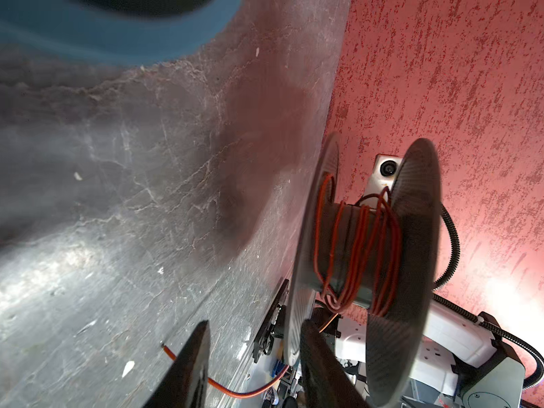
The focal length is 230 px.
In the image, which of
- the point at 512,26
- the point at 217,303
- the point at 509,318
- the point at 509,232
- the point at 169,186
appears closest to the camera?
the point at 169,186

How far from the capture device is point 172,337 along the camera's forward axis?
0.181 meters

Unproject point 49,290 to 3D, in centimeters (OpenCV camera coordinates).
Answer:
(-9.1, 3.3, 8.7)

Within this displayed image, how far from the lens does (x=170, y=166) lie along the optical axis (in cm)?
13.3

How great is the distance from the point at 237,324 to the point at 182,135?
282mm

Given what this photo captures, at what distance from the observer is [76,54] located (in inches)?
3.03

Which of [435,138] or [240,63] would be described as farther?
[435,138]

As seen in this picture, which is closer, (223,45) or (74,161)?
(74,161)

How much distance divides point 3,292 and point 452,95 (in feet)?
2.489

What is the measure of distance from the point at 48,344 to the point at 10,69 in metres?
0.100

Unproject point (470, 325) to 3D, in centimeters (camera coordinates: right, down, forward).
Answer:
(31.7, 18.3, 39.5)

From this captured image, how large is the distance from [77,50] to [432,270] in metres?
0.194

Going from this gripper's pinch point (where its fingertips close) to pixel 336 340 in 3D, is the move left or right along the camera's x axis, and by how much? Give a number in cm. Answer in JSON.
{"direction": "right", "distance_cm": 13.2}

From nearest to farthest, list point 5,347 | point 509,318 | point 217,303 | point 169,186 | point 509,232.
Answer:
point 5,347 < point 169,186 < point 217,303 < point 509,232 < point 509,318

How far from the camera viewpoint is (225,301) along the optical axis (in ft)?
0.881

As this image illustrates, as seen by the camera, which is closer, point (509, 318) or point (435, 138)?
point (435, 138)

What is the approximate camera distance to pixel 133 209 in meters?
0.116

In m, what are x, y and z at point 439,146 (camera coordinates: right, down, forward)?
(0.413, -0.135, 0.604)

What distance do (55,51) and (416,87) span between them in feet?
2.292

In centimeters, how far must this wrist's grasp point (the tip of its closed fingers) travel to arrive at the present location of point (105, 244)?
8.0

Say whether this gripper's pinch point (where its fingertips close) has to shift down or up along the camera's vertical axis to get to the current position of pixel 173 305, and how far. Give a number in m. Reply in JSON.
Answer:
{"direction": "down", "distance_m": 0.022}

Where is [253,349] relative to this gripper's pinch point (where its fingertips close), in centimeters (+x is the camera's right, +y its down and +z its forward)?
(-3.3, 22.6, 37.2)

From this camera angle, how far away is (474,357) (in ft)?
1.239

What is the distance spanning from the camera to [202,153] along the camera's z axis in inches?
6.30

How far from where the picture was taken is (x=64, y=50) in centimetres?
7.3

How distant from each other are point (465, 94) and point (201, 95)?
0.662 m

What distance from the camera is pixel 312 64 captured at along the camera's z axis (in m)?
0.366
